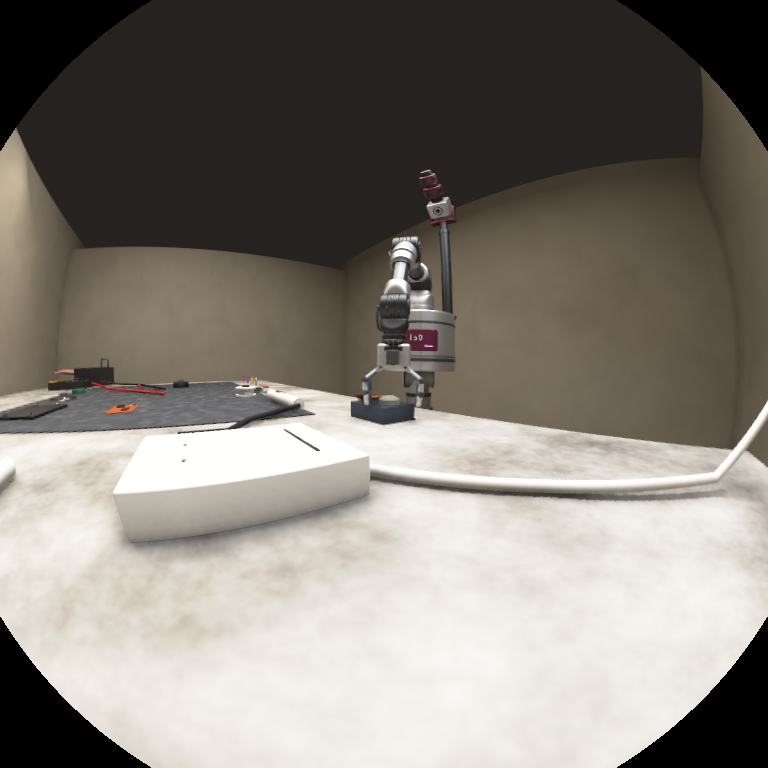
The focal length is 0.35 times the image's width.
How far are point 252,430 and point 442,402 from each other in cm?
246.5

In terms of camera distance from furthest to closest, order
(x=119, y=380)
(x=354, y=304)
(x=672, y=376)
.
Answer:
1. (x=354, y=304)
2. (x=119, y=380)
3. (x=672, y=376)

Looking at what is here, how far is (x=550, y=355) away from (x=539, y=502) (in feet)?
6.469

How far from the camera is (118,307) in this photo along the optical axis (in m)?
1.982

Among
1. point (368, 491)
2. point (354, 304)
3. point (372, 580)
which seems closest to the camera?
point (372, 580)

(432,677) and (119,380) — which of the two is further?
(119,380)

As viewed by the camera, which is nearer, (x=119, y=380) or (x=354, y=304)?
(x=119, y=380)

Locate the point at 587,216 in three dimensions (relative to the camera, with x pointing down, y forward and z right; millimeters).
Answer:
(-1313, 1403, 1596)

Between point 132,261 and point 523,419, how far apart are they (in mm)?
4547

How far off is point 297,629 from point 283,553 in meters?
0.078

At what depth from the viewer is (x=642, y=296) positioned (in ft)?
3.923

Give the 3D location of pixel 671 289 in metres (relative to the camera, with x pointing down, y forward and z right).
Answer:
(-0.644, 1.001, 1.958)

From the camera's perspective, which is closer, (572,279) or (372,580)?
(372,580)

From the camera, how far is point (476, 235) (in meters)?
2.244

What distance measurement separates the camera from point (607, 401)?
1.474 m

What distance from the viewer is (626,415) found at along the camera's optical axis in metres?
1.354

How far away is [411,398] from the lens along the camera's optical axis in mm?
1237

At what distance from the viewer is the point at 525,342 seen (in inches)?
78.29

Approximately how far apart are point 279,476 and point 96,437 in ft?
1.818

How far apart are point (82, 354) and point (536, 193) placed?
16.464 feet

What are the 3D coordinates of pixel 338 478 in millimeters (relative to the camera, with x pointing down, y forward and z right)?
(97, 263, -47)

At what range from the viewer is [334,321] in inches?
155.18

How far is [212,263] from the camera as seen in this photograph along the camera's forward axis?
8.902 ft
